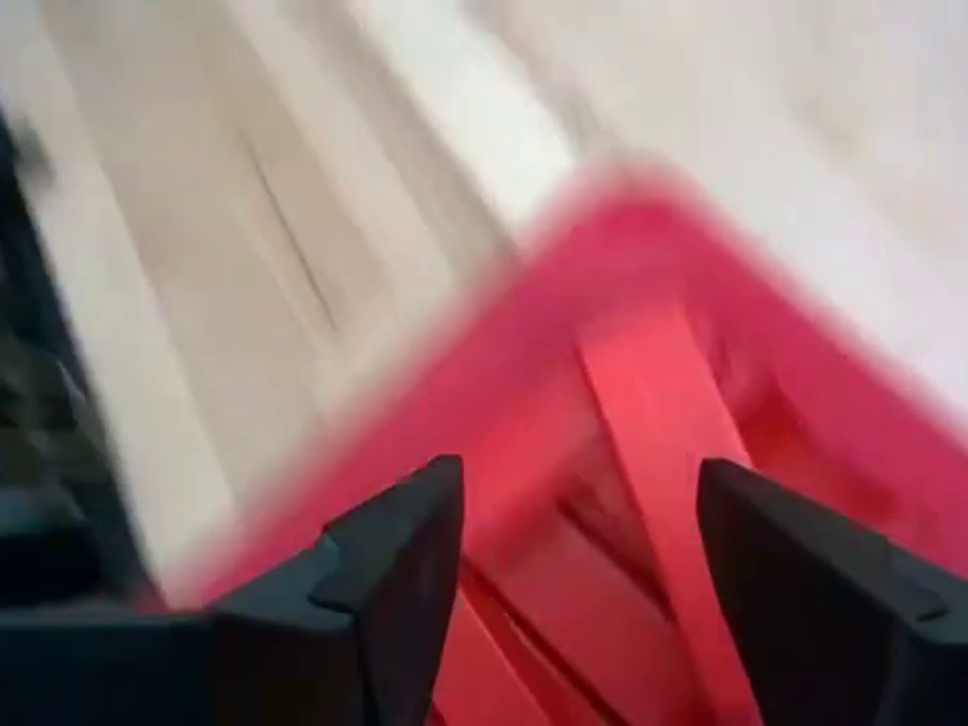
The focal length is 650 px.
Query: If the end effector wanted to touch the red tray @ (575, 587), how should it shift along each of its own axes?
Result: 0.3 cm right, then 7.2 cm down, then 6.0 cm forward
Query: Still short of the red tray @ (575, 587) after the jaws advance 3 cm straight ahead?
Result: yes
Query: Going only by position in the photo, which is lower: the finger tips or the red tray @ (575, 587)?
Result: the red tray @ (575, 587)
